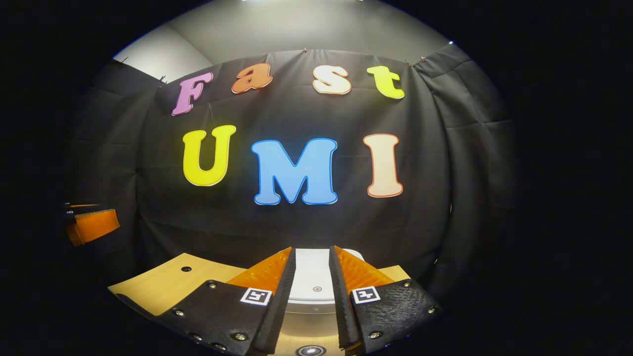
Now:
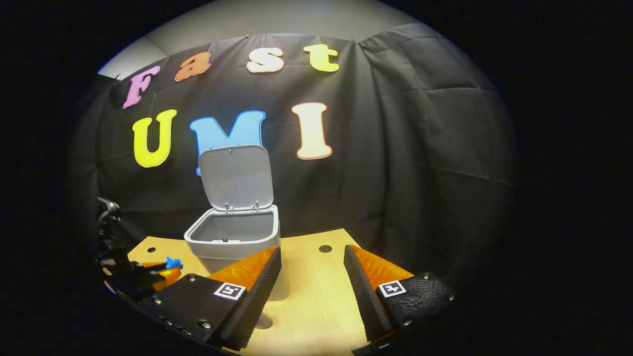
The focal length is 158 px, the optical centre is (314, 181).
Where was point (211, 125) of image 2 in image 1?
[276, 149]
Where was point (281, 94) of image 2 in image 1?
[351, 121]
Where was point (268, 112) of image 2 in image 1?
[340, 142]
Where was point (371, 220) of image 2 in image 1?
[426, 256]
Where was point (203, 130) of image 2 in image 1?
[267, 154]
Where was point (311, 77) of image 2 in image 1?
[379, 104]
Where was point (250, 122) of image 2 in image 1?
[320, 151]
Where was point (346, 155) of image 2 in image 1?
[413, 192]
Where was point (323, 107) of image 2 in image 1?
[395, 139]
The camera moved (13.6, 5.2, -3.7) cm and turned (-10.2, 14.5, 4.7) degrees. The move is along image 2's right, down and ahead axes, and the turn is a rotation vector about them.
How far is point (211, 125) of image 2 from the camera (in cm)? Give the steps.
Match in image 1: (276, 149)
Lens distortion: too large to triangulate
Estimated depth ≈ 54.8 cm
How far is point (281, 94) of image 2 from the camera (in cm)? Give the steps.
Match in image 1: (351, 121)
Lens distortion: too large to triangulate
Estimated depth ≈ 61.5 cm
